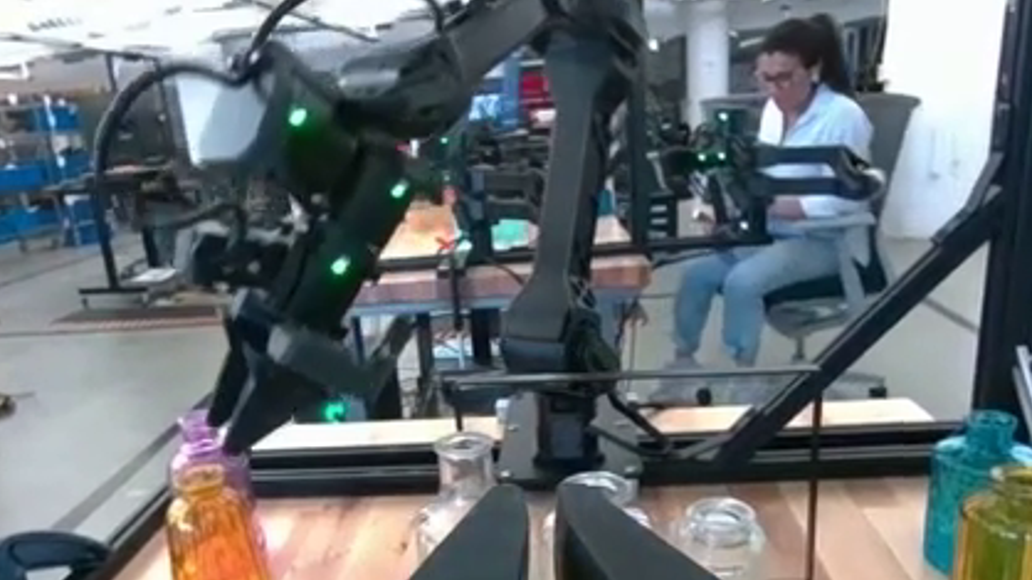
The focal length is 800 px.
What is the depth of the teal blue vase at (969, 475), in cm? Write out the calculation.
Real size ≈ 9.6 cm
Edges: (924, 531), (1014, 420)
Apparent size = √((1014 - 924)² + (531 - 420)²) = 143 px
Depth = focal length × real size / apparent size = 800 × 9.6 / 143 = 53.7 cm
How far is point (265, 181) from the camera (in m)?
0.446
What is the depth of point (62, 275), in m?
6.424
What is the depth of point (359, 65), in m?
0.489
